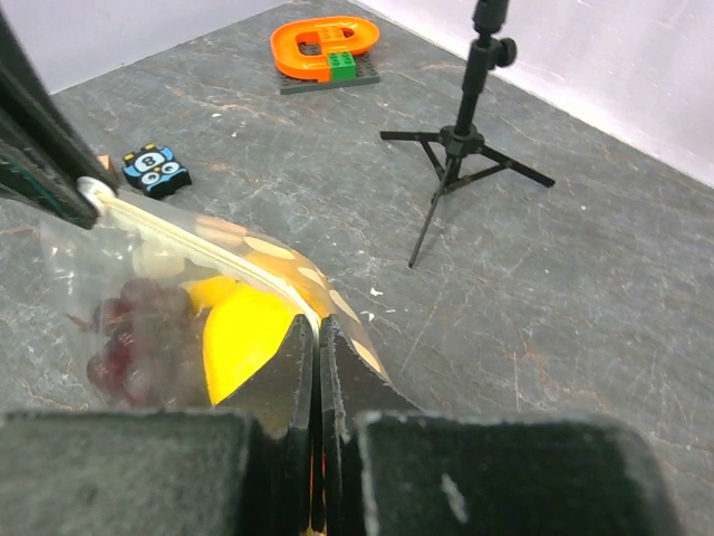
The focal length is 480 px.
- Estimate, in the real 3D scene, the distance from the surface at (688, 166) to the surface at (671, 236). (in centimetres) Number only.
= 11.8
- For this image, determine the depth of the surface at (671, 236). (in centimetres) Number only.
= 47.0
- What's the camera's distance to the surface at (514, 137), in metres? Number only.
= 0.555
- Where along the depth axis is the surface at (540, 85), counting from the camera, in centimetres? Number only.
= 61.4
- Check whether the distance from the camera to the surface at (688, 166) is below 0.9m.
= Yes.
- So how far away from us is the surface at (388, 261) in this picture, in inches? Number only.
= 17.4
